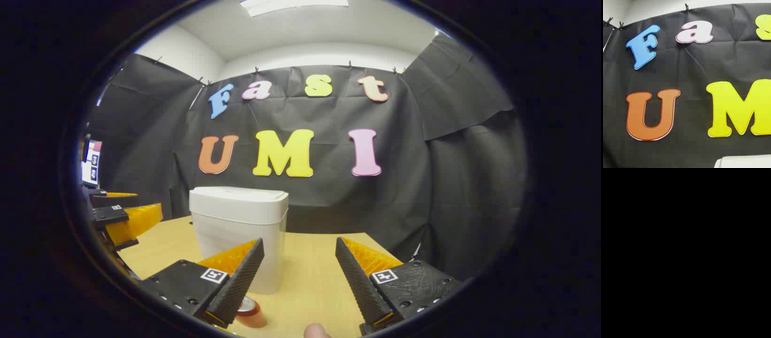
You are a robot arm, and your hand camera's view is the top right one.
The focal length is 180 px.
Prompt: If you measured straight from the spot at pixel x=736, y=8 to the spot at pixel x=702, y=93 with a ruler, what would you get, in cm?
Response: They're about 70.6 centimeters apart.

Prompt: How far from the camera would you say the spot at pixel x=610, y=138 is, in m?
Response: Maybe 0.804 meters.

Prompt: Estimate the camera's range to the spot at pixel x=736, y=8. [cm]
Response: 106.3 centimeters or so.

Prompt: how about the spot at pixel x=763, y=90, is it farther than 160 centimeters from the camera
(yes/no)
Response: no

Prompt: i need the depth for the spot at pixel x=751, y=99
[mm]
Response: Somewhere near 768 millimeters.

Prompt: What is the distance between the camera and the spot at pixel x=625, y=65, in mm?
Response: The camera is 1040 millimeters from the spot at pixel x=625, y=65.

